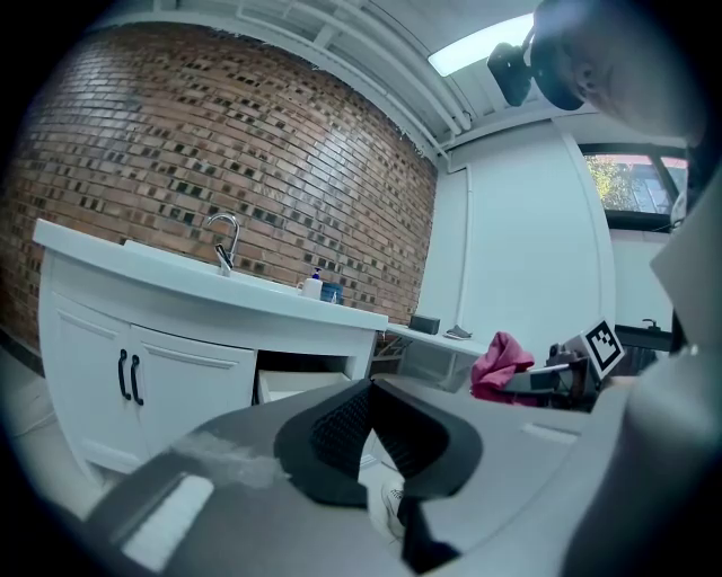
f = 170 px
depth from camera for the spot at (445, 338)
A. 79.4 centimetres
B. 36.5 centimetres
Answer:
A
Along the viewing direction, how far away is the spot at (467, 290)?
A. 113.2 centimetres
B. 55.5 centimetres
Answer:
A
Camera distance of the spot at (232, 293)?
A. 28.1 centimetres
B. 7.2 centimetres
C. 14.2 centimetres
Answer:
A
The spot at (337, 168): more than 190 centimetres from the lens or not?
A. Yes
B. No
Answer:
B
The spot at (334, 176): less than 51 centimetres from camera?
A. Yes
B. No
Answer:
B
